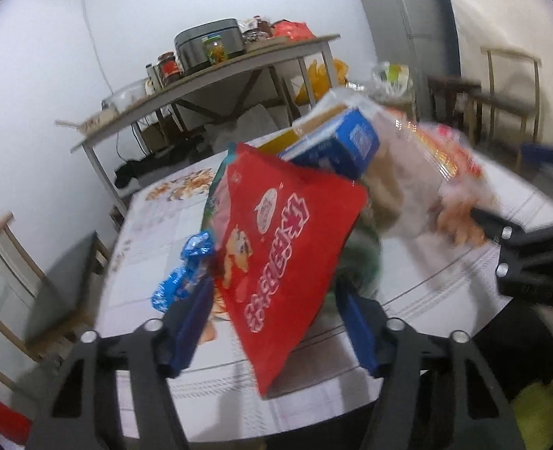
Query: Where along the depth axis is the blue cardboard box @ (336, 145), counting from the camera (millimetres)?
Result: 133 millimetres
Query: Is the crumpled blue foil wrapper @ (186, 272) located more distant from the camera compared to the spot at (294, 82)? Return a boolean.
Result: false
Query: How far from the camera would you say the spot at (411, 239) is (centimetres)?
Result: 19.9 centimetres
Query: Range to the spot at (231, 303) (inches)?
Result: 7.7 inches
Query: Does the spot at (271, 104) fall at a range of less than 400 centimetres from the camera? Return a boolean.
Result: true
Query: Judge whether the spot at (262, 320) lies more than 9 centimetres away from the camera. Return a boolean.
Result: true
